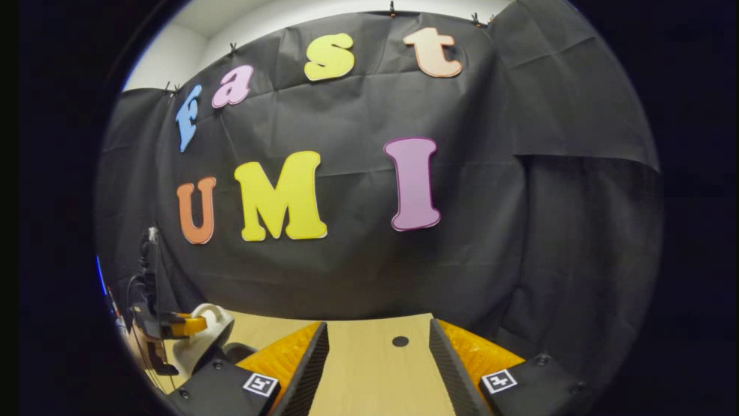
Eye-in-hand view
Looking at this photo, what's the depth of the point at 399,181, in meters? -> 0.691 meters
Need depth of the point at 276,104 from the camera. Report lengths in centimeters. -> 74.0 centimeters
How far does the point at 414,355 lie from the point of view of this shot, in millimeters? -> 537 millimeters
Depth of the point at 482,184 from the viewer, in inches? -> 27.8 inches
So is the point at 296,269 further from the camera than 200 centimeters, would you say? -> No
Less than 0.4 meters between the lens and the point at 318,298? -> No
